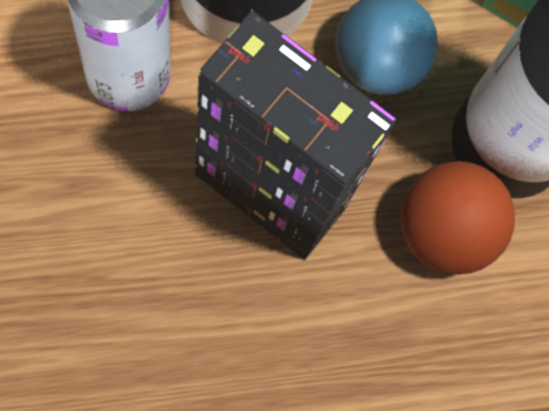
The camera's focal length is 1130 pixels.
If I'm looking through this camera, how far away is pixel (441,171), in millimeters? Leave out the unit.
650
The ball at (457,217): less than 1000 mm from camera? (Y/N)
Y.
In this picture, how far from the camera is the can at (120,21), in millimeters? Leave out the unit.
573
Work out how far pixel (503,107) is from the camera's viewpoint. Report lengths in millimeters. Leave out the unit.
606
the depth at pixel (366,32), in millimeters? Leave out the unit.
664
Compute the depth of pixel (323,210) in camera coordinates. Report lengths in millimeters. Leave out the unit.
572
